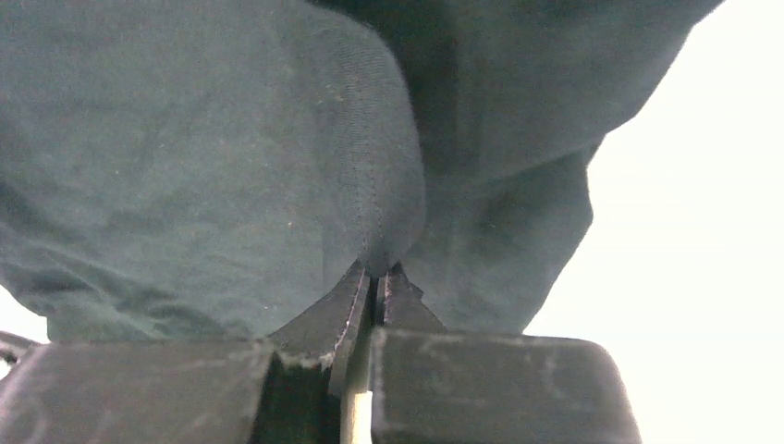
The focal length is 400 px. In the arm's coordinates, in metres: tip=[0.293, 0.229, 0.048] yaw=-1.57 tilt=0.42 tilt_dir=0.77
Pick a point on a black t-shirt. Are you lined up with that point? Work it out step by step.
Black t-shirt: at (251, 141)
Going straight down, the gripper lands at: (393, 227)
Offset right in the picture ≈ -0.060 m
Offset up in the picture ≈ 0.035 m
Picture right, in the arm's axes = (cos(yaw), sin(yaw)) = (cos(-1.57), sin(-1.57)) = (0.001, -1.000)
Picture up, in the arm's axes = (-sin(yaw), cos(yaw)) = (1.000, 0.001)
Move = offset right · picture right + offset up · picture up = -0.060 · (0.001, -1.000) + 0.035 · (1.000, 0.001) = (0.035, 0.060) m
New position = tip + move = (0.293, 0.229) + (0.035, 0.060) = (0.328, 0.289) m
Length of the move = √(0.035² + 0.060²) = 0.069 m
Lined up (within 0.02 m)? 0.069 ≥ 0.02, so no
